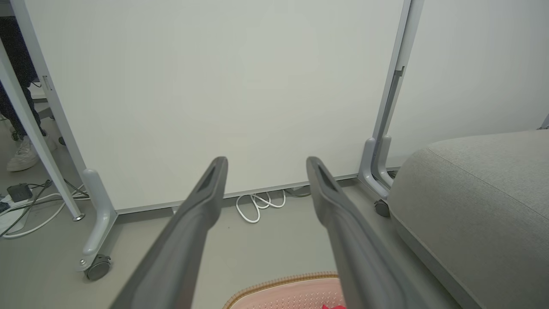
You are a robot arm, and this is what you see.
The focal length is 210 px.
[INFO] extra camera distance the surface at <214, 149> compared to the surface at <81, 35>: 20.6 centimetres.
[INFO] camera-nearest of the surface at <399, 49> and the surface at <123, 135>: The surface at <123, 135>.
[INFO] nearer of the surface at <272, 205> and the surface at <214, 112>: The surface at <214, 112>.
[INFO] depth to the surface at <174, 192>: 69.5 centimetres.
